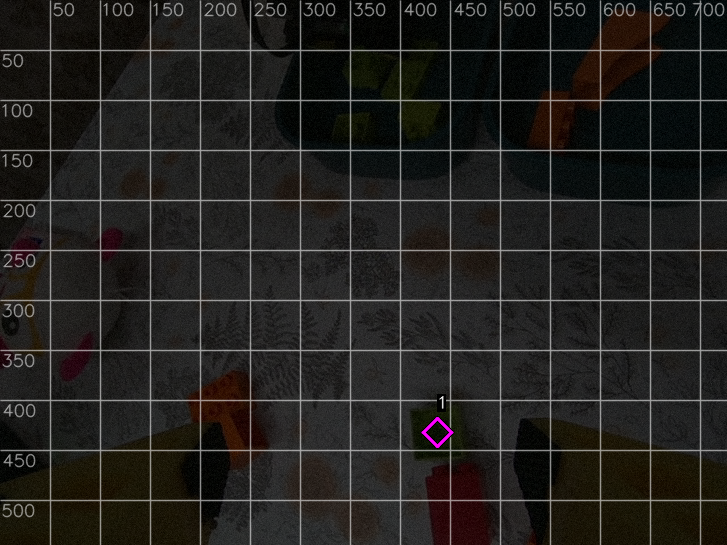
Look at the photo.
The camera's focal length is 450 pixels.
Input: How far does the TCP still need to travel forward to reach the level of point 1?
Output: Roughly 143 mm
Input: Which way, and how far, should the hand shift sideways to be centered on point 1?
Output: Right by 45 mm
